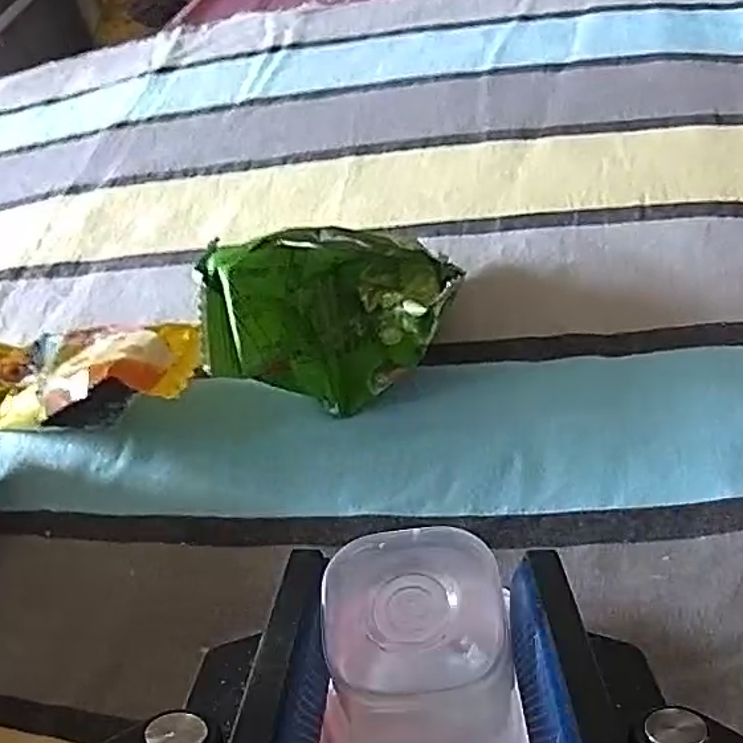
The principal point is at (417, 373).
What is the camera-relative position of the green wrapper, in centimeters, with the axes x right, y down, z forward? (-1.9, -1.4, 18.1)
